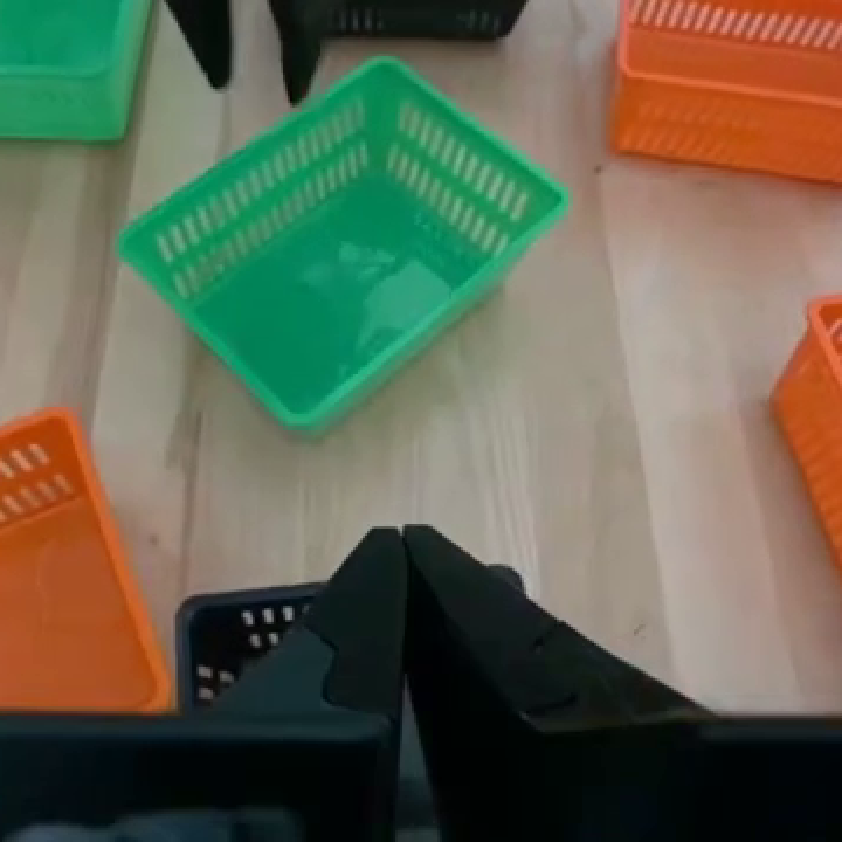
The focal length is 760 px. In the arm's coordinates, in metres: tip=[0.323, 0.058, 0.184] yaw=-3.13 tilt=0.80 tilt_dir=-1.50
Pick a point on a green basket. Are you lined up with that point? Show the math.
Green basket: at (349, 232)
Spot straight below the gripper: (386, 694)
Offset right in the image ≈ -0.011 m
Offset up in the image ≈ 0.207 m
Image right, in the arm's axes = (cos(yaw), sin(yaw)) = (cos(-3.13), sin(-3.13)) = (-1.000, -0.012)
Image up, in the arm's axes = (-sin(yaw), cos(yaw)) = (0.012, -1.000)
Move = offset right · image right + offset up · image up = -0.011 · (-1.000, -0.012) + 0.207 · (0.012, -1.000) = (0.013, -0.207) m
New position = tip + move = (0.323, 0.058) + (0.013, -0.207) = (0.336, -0.149) m
Length of the move = √(0.013² + (-0.207)²) = 0.207 m
Lined up (within 0.02 m)? 0.207 ≥ 0.02, so no
